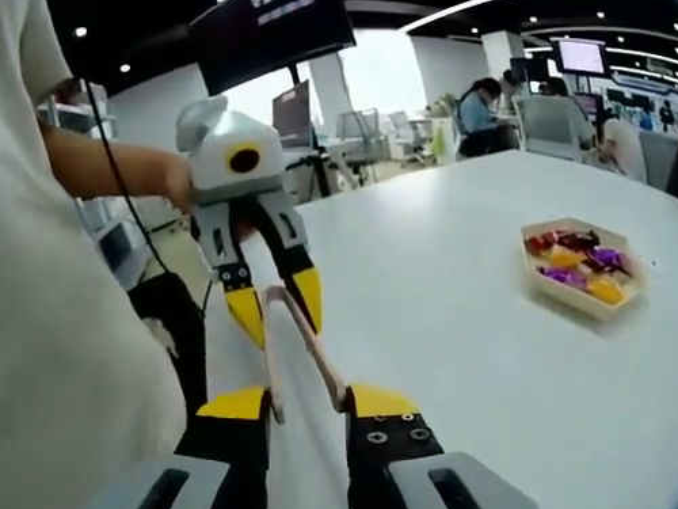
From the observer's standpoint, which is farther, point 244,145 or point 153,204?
point 153,204

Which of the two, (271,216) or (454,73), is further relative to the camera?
(454,73)

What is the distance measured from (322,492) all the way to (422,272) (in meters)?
0.29

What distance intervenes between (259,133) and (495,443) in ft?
0.93

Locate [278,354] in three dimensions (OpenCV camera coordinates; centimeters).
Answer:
(-6.1, 10.5, 28.1)

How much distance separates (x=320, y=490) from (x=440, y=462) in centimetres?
14.3

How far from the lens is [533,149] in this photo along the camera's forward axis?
5.089 ft

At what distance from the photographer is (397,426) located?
3.11 inches

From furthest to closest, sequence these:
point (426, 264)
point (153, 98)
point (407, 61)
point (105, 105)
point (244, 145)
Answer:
1. point (407, 61)
2. point (153, 98)
3. point (105, 105)
4. point (426, 264)
5. point (244, 145)

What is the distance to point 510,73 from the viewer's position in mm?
2805

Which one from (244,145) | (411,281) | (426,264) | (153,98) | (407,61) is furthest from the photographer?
(407,61)

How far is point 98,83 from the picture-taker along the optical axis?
2.50m

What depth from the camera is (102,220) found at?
1938 mm

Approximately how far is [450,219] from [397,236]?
117mm

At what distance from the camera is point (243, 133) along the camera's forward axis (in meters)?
0.18

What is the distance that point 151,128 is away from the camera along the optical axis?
132.64 inches

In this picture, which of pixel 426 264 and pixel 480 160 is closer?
pixel 426 264

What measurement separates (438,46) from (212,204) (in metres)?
5.92

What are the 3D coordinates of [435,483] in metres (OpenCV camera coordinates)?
(0.026, 0.057, 0.052)

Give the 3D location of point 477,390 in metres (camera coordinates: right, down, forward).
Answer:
(0.117, 0.110, 0.198)

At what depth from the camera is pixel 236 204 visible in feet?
0.76

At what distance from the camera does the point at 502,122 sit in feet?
6.86

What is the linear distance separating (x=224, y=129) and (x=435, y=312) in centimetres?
26.7
